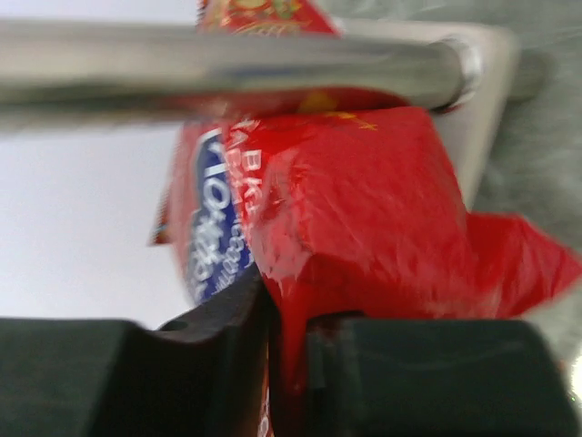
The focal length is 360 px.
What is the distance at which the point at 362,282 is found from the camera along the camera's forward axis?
0.083 meters

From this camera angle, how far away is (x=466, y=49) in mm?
135

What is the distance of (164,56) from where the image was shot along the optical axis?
0.088m

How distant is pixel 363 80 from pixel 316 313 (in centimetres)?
7.4

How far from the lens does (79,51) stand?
0.263 ft

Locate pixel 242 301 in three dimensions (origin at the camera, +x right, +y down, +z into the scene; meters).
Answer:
(-0.014, 0.022, 0.092)

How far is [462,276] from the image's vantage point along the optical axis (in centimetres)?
9.3

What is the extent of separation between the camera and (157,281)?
0.547m

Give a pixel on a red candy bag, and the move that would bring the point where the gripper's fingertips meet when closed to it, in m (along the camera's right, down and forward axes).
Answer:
(364, 210), offset (0.022, -0.020, -0.059)

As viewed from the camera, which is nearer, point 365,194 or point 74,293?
point 365,194

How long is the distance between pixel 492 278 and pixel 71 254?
488mm

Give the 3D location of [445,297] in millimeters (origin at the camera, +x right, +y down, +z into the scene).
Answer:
(37, 20, 89)

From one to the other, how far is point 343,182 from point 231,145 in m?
0.045

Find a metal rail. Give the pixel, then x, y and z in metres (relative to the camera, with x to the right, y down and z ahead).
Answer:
(227, 64), at (-0.019, -0.040, 0.094)

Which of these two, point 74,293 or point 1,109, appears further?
point 74,293

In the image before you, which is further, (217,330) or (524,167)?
(524,167)

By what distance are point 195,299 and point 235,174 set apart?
0.124m

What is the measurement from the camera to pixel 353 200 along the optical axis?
0.298 feet

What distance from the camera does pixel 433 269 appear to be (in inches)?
3.54
